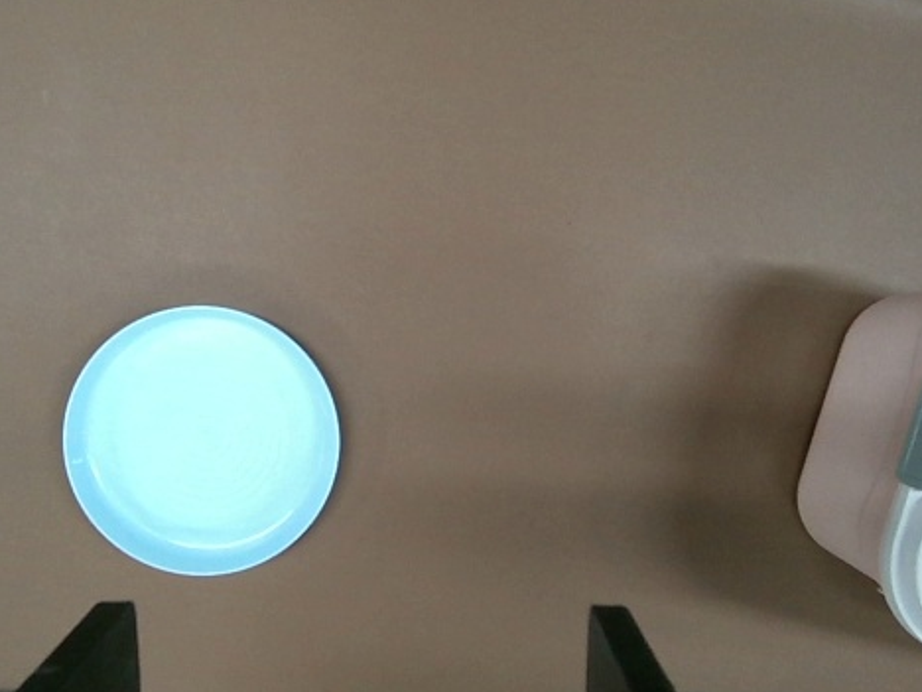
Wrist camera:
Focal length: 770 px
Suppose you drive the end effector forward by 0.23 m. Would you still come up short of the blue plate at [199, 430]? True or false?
True.

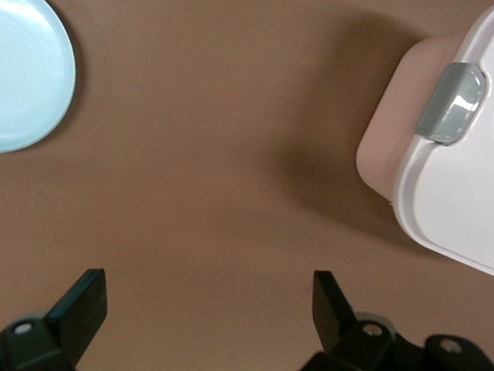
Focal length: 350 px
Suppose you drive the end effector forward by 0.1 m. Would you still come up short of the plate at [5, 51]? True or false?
True.

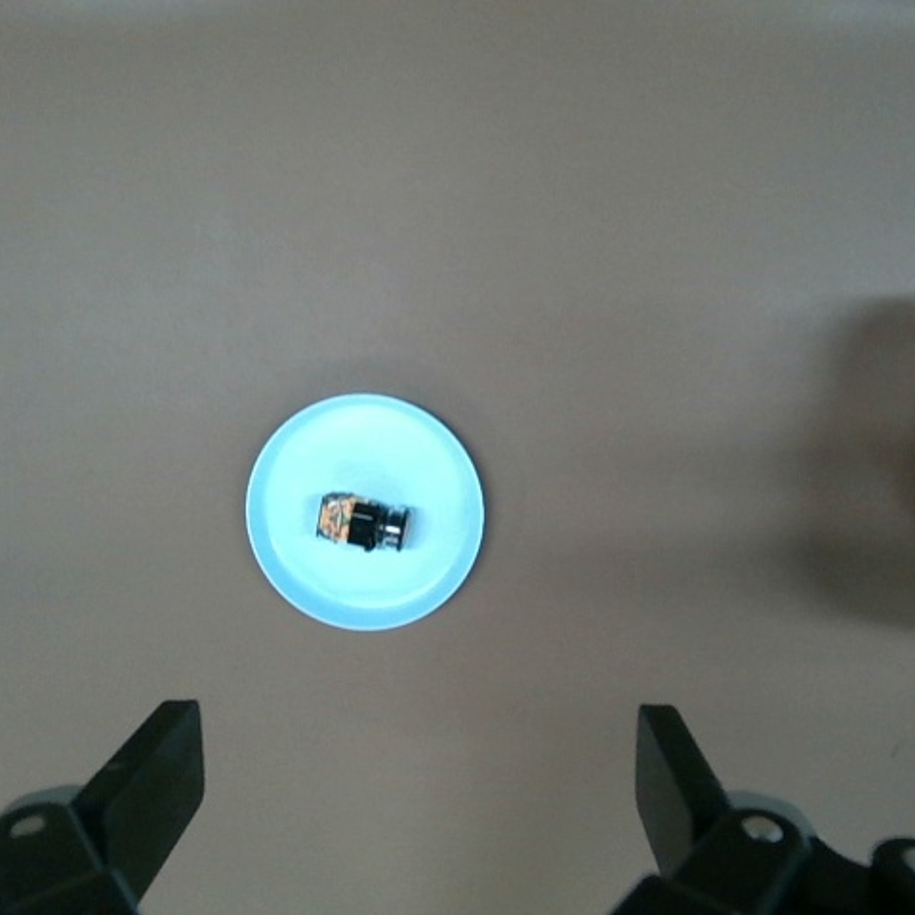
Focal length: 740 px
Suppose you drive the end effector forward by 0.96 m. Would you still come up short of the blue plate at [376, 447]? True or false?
False.

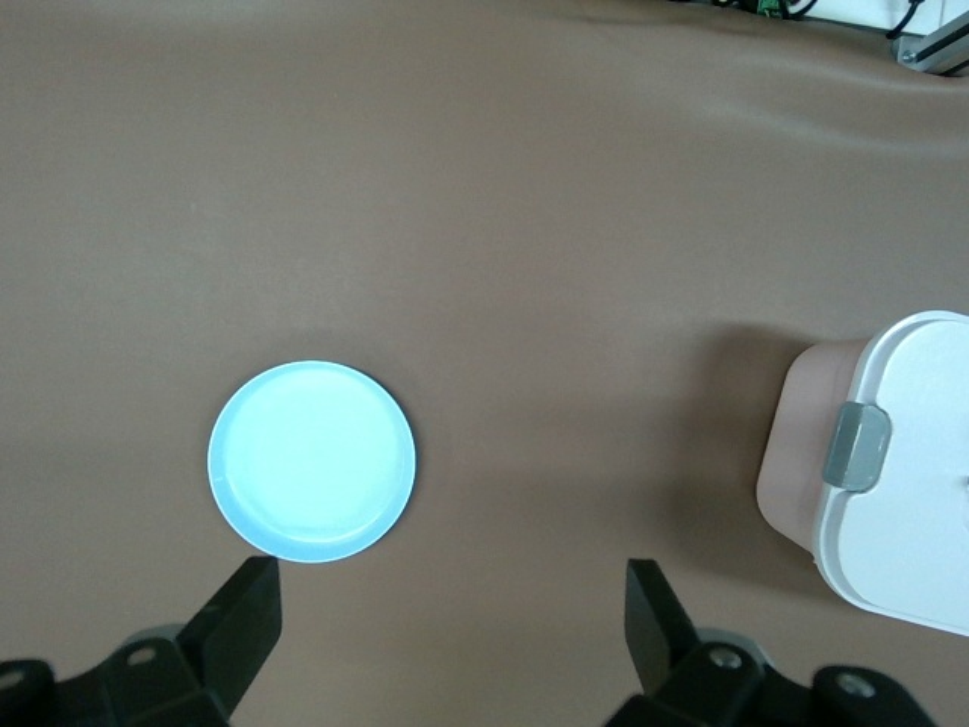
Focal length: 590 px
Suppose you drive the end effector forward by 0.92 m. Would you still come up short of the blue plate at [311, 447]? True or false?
False.

